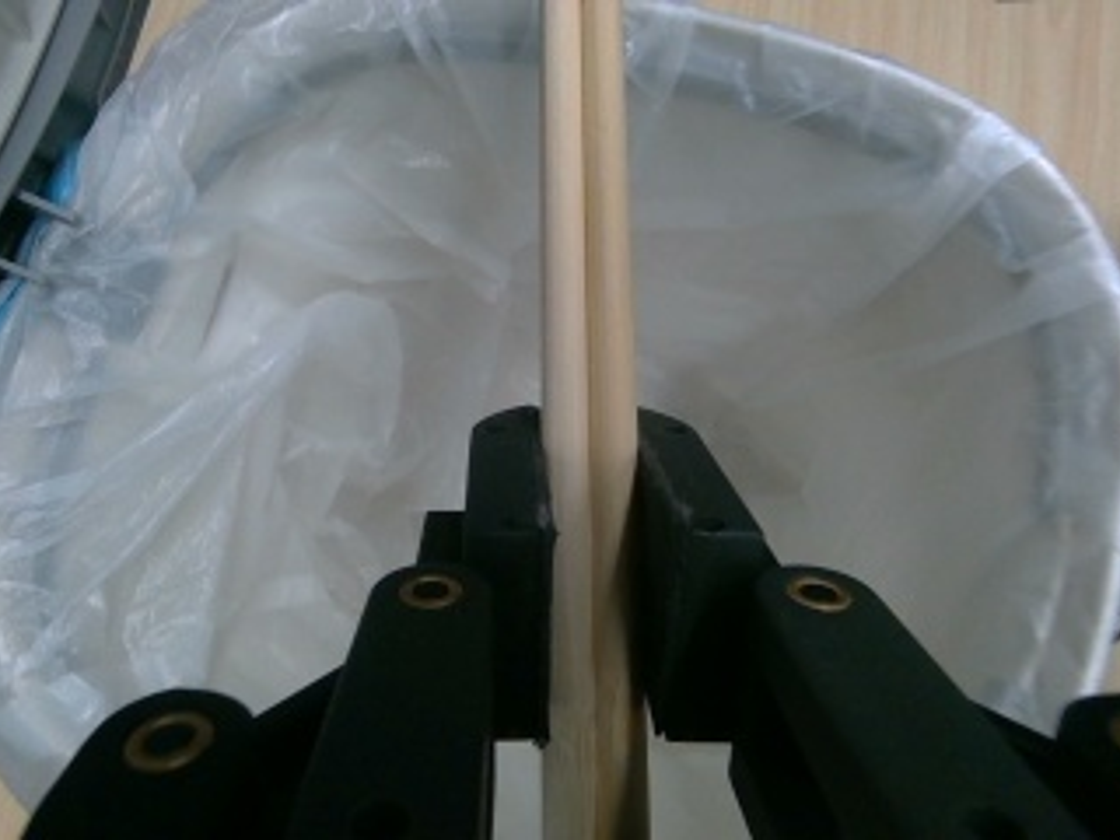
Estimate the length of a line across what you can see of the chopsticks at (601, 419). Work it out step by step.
Physical size ~ 1.2 cm
Edge pixels: (545, 420), (636, 419)
Size in pixels = sqrt((636 - 545)**2 + (420 - 419)**2) = 91 px
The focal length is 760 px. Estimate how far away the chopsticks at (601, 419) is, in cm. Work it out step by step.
Depth = focal length * physical size / size in pixels = 760 * 1.2 / 91 = 10.0 cm
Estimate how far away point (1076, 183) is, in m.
0.374
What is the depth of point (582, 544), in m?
0.091
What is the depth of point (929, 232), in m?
0.158
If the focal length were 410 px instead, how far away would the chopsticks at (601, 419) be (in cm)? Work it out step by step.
Depth = focal length * physical size / size in pixels = 410 * 1.2 / 91 = 5.4 cm
